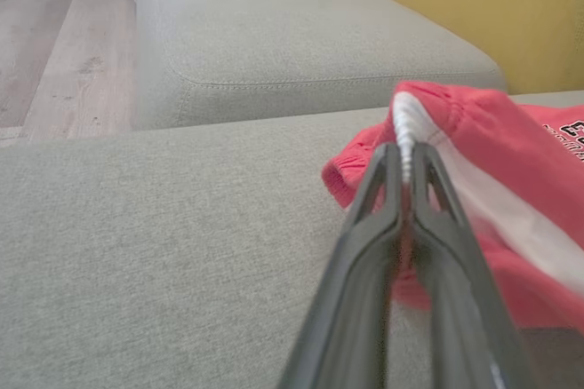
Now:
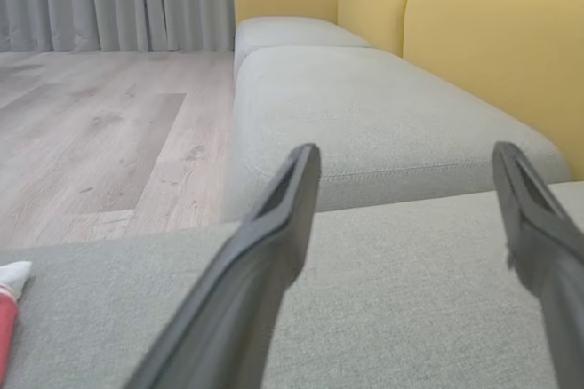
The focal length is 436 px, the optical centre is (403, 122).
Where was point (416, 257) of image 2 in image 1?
hidden
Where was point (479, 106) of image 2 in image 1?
[419, 19]
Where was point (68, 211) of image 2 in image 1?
out of view
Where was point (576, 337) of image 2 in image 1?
on the gripper
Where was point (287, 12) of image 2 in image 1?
out of view
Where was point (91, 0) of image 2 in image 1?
out of view
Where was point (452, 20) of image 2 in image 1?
out of view
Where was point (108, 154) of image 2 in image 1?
out of view
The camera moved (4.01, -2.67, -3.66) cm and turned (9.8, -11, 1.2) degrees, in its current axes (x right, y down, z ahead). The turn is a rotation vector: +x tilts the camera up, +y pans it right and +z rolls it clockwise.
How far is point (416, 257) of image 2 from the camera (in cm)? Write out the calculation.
In image 1: hidden, so can't triangulate
Depth by eye ≈ 35.3 cm
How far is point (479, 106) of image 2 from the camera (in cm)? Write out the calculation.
In image 1: (419, 19)
Lens distortion: small
Corrected for the turn = (419, 19) rotated by (-9.8, 11, -1.2) degrees = (502, 93)
Parallax in x = 502 - 479 = 23 px
Pixels from centre = 502 - 403 = 99 px
Depth = (focal length × move right - pixels from centre × move ahead) / parallax = (436 × 4.01 - 99 × (-3.66)) / 23 = (1748.36 - (-362.34)) / 23 = 2110.7 / 23 = 91.8 cm
